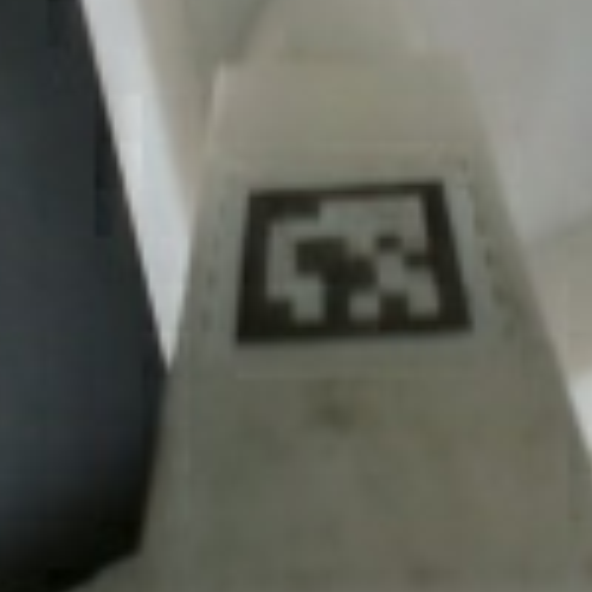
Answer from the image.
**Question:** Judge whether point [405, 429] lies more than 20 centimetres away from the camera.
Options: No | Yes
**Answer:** No

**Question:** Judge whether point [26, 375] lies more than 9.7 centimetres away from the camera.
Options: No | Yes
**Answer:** Yes

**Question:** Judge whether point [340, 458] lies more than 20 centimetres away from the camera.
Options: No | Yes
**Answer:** No

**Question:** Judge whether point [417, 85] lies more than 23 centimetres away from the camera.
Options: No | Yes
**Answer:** No

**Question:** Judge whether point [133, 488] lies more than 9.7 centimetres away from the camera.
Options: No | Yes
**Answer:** Yes

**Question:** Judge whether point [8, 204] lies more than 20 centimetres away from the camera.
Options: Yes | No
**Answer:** No

